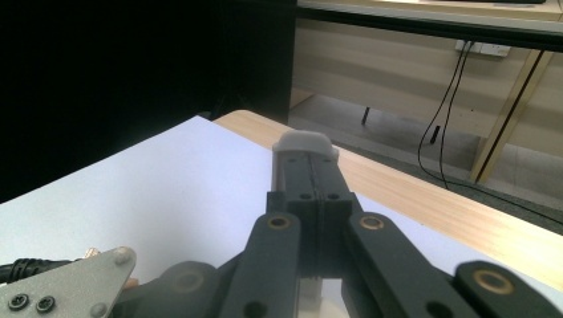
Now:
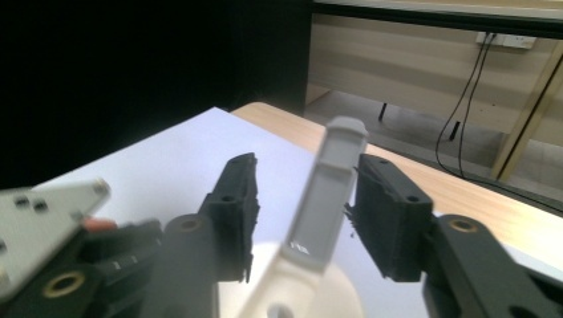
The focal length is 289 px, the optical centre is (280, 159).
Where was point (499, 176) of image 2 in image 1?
[478, 179]
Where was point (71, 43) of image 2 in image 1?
[42, 45]
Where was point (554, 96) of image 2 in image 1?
[528, 102]
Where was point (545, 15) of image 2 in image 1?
[519, 26]
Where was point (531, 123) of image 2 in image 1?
[507, 128]
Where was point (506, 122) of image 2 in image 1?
[484, 127]
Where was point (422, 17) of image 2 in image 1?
[404, 25]
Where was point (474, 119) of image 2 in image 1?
[454, 124]
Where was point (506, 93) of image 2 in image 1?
[484, 99]
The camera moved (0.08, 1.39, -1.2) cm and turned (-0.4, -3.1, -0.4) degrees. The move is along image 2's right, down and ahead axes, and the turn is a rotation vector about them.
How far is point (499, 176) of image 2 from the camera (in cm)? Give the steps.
In image 1: (478, 179)
Lens distortion: small
Without the rotation = (478, 179) rotated by (0.4, 3.1, 0.4) degrees = (502, 179)
Disparity in x = 502 - 499 = 3 px, too small to triangulate
Depth ~ 131.5 cm
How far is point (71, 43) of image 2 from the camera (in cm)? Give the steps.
In image 1: (42, 45)
Lens distortion: small
Without the rotation = (42, 45) rotated by (0.4, 3.1, 0.4) degrees = (67, 46)
Disparity in x = 67 - 71 = -4 px, too small to triangulate
Depth ~ 67.7 cm
